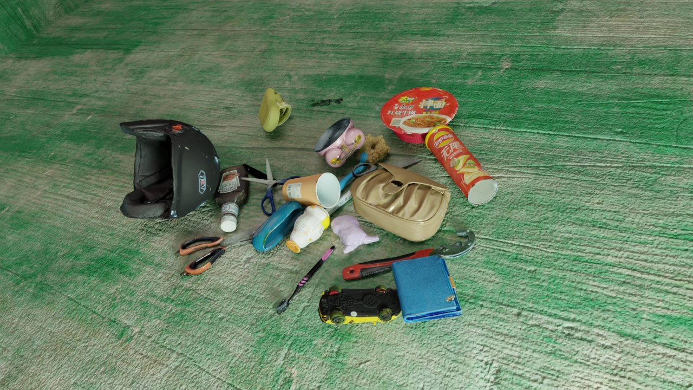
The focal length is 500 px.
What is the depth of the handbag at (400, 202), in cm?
104.5
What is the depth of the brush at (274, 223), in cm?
108.0
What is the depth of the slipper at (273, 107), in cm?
141.5
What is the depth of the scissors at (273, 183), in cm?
120.6
